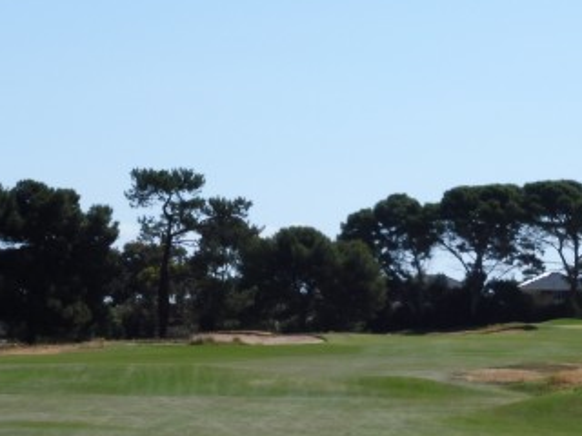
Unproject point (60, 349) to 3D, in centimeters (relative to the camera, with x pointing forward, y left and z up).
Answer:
(7576, 1154, -663)

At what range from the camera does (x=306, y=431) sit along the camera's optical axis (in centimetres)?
2936

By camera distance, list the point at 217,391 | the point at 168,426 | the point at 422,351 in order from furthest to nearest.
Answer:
the point at 422,351, the point at 217,391, the point at 168,426

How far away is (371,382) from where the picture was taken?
45697 millimetres

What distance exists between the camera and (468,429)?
30.6 m

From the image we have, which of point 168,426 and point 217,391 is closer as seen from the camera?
point 168,426

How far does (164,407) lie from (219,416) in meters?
3.25

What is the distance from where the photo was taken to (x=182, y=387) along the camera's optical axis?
4415 centimetres

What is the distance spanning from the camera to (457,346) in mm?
69634

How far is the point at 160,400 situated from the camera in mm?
39126

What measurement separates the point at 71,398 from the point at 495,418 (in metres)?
12.1

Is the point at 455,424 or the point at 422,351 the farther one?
the point at 422,351

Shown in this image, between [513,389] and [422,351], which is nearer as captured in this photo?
[513,389]

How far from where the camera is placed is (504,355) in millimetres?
61654

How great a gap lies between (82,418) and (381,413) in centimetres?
731

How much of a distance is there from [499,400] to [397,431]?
11.6m

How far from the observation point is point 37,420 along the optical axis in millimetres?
31688

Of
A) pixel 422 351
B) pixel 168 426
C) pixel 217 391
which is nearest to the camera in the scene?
pixel 168 426

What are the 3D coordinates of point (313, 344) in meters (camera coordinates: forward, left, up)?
(76.03, -1.16, -6.44)

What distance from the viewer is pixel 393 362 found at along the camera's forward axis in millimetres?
57218

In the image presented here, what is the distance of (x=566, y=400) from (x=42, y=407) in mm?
12571

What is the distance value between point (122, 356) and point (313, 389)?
63.4 feet

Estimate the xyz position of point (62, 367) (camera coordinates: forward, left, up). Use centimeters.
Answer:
(5026, 760, -501)
